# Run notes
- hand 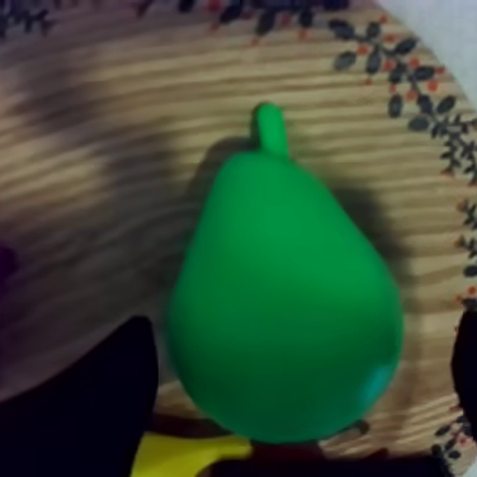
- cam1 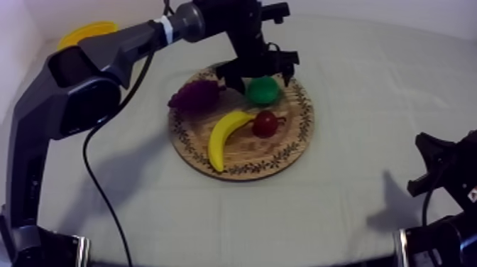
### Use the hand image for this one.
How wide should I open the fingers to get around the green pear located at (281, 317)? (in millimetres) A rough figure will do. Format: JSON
{"value_mm": 67}

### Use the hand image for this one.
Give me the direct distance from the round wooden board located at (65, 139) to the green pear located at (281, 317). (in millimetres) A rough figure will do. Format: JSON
{"value_mm": 90}

